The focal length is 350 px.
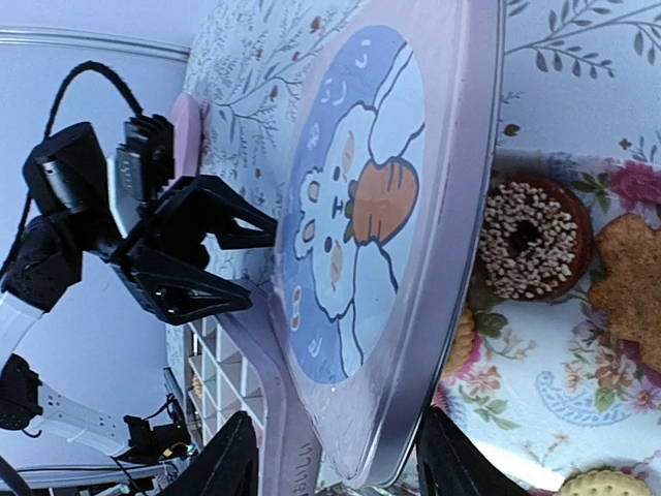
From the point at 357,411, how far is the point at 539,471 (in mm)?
83

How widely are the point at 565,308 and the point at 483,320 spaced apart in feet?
0.117

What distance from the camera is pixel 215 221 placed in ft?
0.911

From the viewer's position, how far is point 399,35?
10.7 cm

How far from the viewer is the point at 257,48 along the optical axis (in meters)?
0.326

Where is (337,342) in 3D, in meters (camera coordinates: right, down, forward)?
(0.002, 0.037, 0.131)

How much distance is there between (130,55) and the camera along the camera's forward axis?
599mm

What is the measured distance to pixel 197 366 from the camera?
31.4 centimetres

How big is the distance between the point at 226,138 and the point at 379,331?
34.8 cm

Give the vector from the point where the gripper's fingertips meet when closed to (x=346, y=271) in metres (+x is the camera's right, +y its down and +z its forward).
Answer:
(0.004, -0.043, 0.038)

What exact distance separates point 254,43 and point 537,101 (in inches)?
12.59

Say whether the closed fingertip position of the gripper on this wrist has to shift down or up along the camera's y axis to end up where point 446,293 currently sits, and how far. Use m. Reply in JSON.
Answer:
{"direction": "up", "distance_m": 0.040}

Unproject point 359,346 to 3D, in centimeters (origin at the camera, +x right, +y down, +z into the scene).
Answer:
(0.9, 3.3, 11.2)

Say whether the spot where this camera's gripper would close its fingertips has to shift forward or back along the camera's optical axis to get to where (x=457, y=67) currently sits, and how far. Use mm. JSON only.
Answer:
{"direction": "back", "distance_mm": 18}

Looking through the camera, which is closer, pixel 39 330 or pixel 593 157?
pixel 593 157

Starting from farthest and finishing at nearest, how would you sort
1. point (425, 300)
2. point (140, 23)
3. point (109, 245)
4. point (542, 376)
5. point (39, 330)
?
point (39, 330) > point (140, 23) > point (109, 245) > point (542, 376) > point (425, 300)

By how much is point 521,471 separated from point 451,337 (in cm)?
8.7

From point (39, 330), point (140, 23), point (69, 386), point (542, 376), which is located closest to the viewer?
point (542, 376)

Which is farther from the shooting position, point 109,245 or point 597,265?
point 109,245

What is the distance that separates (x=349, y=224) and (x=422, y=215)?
4.8cm

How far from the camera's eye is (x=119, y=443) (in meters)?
0.447

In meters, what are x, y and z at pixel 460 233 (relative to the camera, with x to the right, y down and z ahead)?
(0.031, -0.003, 0.082)

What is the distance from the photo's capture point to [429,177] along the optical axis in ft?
0.280

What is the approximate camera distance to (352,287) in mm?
124

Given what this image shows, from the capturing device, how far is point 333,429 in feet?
0.404

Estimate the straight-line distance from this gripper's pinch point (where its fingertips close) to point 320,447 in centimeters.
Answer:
13.0
